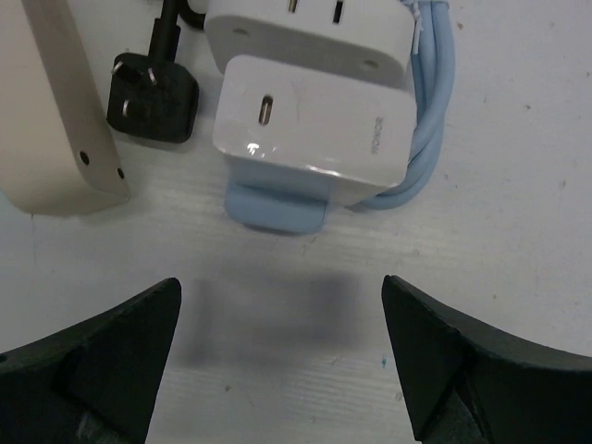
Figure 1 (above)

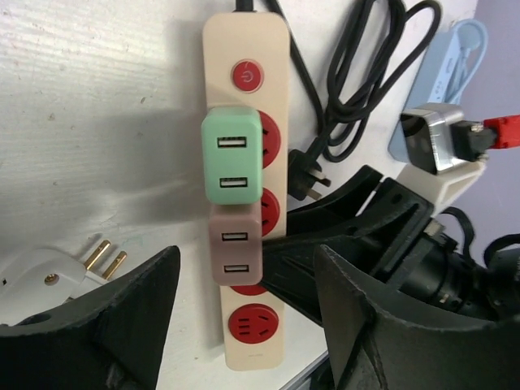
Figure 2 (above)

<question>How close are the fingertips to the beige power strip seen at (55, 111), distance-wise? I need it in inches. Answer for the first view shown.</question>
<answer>around 4.2 inches</answer>
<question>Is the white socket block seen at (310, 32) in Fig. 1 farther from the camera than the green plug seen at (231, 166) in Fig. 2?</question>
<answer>no</answer>
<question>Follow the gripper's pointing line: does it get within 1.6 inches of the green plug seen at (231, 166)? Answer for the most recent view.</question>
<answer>yes</answer>
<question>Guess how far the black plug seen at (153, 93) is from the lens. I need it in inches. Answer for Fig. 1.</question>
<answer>around 6.2 inches</answer>
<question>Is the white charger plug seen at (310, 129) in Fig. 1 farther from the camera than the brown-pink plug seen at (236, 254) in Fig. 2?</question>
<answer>no</answer>
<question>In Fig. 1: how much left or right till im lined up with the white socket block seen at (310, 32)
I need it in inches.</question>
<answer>right by 0.4 inches</answer>
